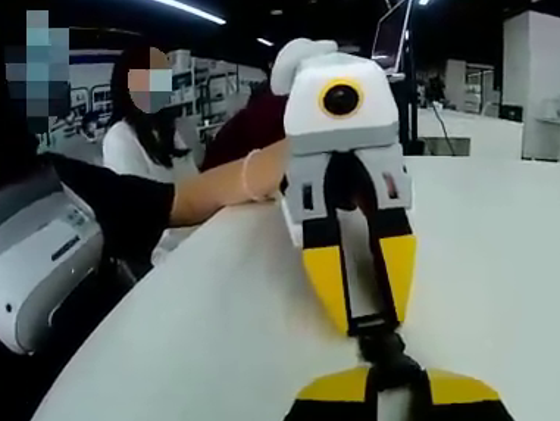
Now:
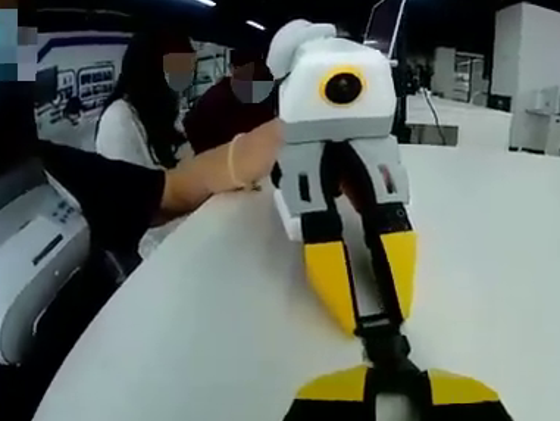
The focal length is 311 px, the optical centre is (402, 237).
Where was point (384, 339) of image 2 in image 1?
[378, 338]
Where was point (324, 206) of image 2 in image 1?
[324, 213]
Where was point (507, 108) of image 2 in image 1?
[519, 118]
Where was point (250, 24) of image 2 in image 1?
[260, 41]
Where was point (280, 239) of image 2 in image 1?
[286, 246]
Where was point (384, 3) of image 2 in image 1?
[389, 17]
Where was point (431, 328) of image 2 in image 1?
[433, 328]
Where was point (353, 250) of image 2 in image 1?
[353, 255]
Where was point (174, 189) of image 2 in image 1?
[183, 201]
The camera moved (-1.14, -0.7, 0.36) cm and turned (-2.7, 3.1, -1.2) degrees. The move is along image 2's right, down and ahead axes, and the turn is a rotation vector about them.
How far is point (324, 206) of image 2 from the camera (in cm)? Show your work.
Match in image 1: (324, 213)
Lens distortion: small
With the camera's turn undone = (324, 213) rotated by (2.7, -3.1, 1.2) degrees = (306, 196)
Disparity in x = 306 − 324 = -18 px
Pixels from centre = 306 − 402 = -96 px
Depth = (focal length × move right − pixels from centre × move ahead) / disparity = (311 × (-1.14) − (-96) × 0.36) / (-18) = (-354.54 − (-34.56)) / (-18) = -319.98 / (-18) = 17.8 cm
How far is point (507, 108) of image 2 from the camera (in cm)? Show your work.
Match in image 1: (519, 118)
Lens distortion: too large to triangulate
Estimated depth ≈ 439.7 cm
